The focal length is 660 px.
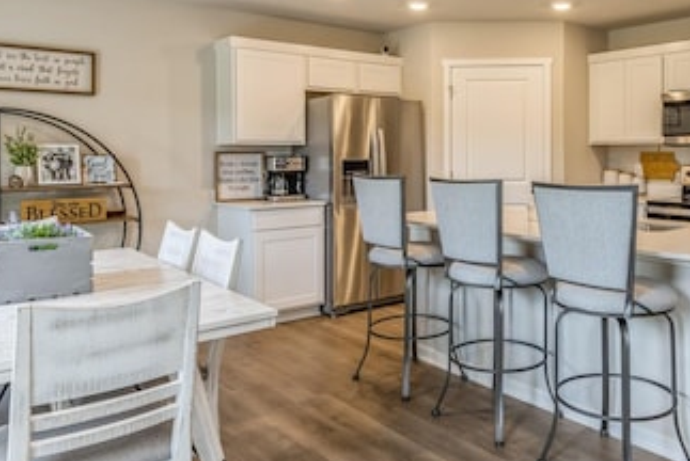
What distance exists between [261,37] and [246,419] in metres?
3.07

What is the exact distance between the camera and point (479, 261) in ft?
9.65

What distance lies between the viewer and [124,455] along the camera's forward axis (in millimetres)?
1980

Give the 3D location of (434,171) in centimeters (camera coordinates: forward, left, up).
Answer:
(542, -76, 49)

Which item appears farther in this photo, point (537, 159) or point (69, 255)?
point (537, 159)

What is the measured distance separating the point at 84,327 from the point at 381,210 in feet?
6.19

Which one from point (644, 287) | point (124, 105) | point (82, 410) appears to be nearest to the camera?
point (82, 410)

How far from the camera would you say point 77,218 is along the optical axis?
14.8 feet

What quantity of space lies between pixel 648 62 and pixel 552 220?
305 cm

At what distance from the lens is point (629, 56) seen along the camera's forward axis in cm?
488

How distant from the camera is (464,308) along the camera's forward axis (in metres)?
3.57

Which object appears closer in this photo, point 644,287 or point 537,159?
point 644,287

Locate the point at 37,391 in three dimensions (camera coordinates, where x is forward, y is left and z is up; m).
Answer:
(1.75, 0.69, -0.36)

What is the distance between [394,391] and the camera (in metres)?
3.52

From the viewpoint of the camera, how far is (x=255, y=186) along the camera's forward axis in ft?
17.5

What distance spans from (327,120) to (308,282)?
3.98 ft

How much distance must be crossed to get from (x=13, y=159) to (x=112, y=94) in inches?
28.8

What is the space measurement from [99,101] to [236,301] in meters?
2.86

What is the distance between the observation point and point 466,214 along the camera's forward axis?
2930 millimetres

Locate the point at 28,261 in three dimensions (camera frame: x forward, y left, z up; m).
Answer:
(2.44, 1.02, -0.09)

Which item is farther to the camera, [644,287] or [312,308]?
[312,308]

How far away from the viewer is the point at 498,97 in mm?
5168

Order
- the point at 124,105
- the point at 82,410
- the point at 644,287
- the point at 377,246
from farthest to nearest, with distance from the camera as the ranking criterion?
1. the point at 124,105
2. the point at 377,246
3. the point at 644,287
4. the point at 82,410
